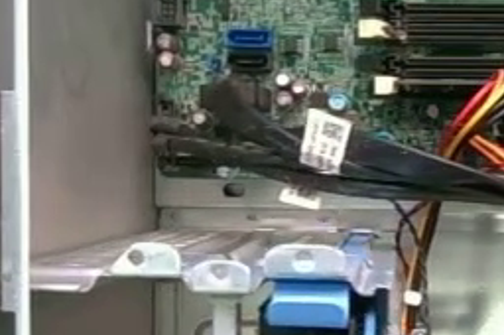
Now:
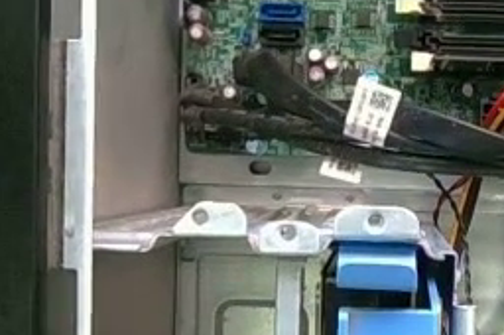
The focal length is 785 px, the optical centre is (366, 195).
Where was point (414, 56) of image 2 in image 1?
[377, 80]
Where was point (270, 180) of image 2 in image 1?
[244, 202]
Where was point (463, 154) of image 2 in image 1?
[417, 181]
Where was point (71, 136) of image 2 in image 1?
[7, 184]
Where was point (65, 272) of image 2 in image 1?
[4, 315]
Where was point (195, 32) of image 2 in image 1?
[165, 60]
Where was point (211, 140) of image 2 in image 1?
[183, 165]
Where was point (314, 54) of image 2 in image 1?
[281, 79]
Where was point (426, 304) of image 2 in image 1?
out of view
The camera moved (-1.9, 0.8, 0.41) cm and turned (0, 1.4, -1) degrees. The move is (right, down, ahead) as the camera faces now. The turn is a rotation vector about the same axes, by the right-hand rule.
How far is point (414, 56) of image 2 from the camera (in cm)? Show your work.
Match in image 1: (377, 80)
Lens distortion: small
Corrected for the turn = (377, 80) rotated by (0, -1.4, 1) degrees = (360, 80)
Disparity in x = 360 - 414 = -54 px
Pixels from centre = 360 - 366 = -6 px
Depth = (focal length · move right - pixels from centre · move ahead) / disparity = (785 · (-1.9) - (-6) · 0.41) / (-54) = (-1491.5 - (-2.46)) / (-54) = -1489.04 / (-54) = 27.6 cm
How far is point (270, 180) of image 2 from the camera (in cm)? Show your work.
Match in image 1: (244, 202)
Lens distortion: small
Corrected for the turn = (244, 202) rotated by (0, -1.4, 1) degrees = (224, 200)
Disparity in x = 224 - 270 = -46 px
Pixels from centre = 224 - 366 = -142 px
Depth = (focal length · move right - pixels from centre · move ahead) / disparity = (785 · (-1.9) - (-142) · 0.41) / (-46) = (-1491.5 - (-58.22)) / (-46) = -1433.28 / (-46) = 31.2 cm
